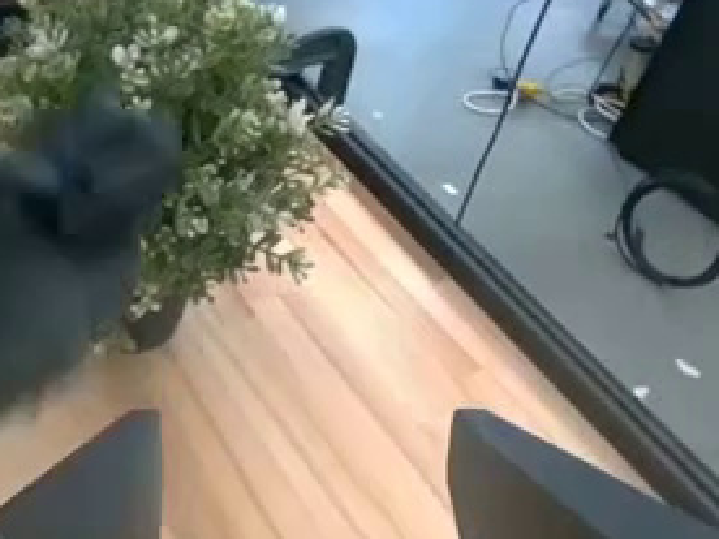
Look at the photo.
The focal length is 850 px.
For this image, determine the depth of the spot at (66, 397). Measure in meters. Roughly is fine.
Around 0.45 meters.

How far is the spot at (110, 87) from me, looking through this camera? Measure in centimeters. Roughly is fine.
Depth: 35 centimeters.

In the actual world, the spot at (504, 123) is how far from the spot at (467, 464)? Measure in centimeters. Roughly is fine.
Close to 274 centimeters.

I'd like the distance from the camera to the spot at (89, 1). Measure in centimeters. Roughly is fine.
About 37 centimeters from the camera.

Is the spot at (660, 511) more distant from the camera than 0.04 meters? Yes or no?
Yes

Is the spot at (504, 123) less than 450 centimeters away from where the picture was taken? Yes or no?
Yes

